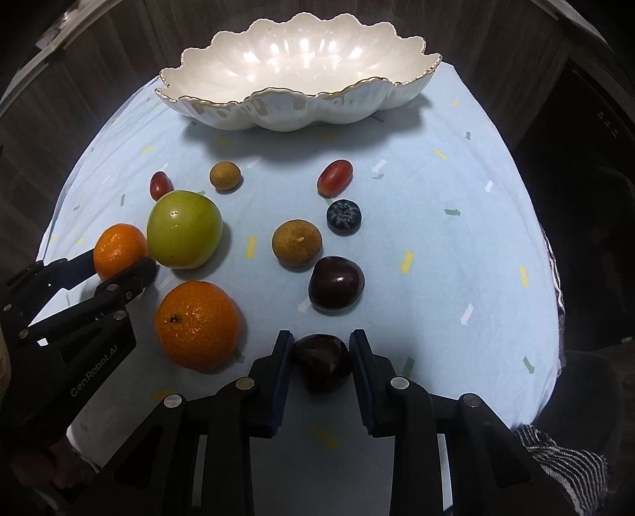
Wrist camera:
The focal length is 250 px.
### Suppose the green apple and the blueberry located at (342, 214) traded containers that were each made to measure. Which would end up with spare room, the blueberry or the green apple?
The blueberry

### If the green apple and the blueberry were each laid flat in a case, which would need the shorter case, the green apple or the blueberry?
The blueberry

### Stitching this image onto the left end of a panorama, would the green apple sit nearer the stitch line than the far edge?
No

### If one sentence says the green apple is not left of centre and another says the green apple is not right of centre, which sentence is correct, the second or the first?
The second

